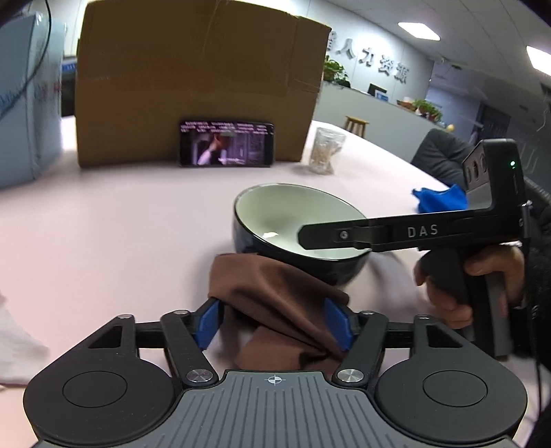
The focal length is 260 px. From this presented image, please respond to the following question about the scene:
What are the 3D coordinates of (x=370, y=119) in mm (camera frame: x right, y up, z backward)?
(1308, 1636, -3074)

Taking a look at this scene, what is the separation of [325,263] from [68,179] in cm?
40.7

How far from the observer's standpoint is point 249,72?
0.37 meters

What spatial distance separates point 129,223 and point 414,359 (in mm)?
279

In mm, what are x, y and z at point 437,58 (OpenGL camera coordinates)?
(3698, 4102, -3868)

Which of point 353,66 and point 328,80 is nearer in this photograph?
point 328,80

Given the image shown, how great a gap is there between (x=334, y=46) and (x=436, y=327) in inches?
202.16

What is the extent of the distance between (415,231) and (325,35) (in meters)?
0.45

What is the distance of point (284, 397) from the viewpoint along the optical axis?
0.178 ft

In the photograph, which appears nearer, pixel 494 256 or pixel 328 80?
pixel 494 256

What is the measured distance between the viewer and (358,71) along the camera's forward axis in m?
4.05

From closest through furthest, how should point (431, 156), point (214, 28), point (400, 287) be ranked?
point (400, 287), point (214, 28), point (431, 156)

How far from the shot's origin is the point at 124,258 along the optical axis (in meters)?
0.20

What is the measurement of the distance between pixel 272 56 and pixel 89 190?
36.7 cm

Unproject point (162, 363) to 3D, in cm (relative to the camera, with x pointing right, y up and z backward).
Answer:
(-6.9, -7.5, -13.2)

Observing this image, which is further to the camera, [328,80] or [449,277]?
[328,80]

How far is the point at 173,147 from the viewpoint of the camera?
1.320 feet

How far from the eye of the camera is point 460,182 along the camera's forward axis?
4.832 ft

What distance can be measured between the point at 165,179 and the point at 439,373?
0.38 m

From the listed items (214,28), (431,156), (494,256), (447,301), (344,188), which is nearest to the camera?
(494,256)

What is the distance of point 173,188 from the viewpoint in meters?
0.33

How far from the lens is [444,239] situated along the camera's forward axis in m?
0.14

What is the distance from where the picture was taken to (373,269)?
26.2cm
